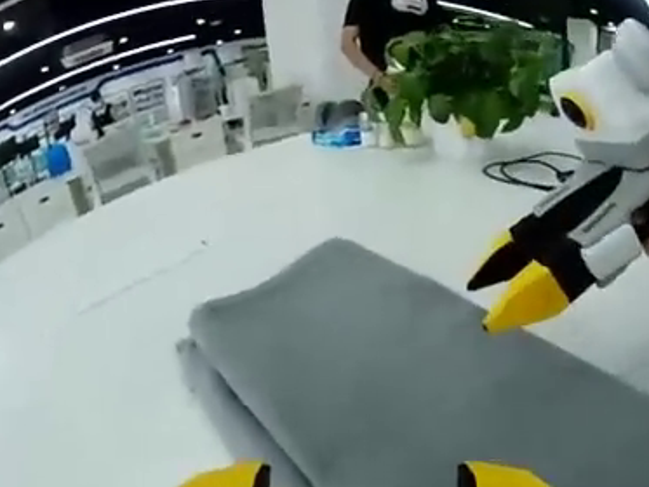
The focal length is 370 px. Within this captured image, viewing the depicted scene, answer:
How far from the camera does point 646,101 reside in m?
0.127

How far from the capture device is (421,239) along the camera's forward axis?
1.330 feet

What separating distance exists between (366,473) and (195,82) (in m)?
3.699

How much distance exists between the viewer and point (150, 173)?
2.432 m

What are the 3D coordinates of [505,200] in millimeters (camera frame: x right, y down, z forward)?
(255, -68, 482)

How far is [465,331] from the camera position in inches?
9.39

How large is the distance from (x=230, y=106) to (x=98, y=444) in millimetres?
3090

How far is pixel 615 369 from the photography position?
0.191 m

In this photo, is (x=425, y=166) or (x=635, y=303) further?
(x=425, y=166)

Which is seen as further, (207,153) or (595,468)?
(207,153)

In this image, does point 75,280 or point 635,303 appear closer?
point 635,303

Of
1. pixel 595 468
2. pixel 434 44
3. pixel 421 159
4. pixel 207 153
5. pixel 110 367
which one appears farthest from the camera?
pixel 207 153

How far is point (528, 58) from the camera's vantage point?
56.3 centimetres

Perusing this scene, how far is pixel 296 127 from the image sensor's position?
289.4cm

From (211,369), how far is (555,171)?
0.641 meters

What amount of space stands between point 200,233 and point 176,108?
3.369m

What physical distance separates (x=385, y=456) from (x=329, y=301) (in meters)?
0.139

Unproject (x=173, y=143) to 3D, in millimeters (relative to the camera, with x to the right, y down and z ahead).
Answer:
(-1105, -745, 2454)

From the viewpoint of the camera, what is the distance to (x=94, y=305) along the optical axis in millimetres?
395

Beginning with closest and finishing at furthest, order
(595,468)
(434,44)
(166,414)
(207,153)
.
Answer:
(595,468) < (166,414) < (434,44) < (207,153)

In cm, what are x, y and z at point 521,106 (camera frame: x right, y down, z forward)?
(33.6, -25.8, 55.9)

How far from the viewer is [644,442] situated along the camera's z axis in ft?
0.414

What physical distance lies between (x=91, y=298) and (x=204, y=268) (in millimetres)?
173
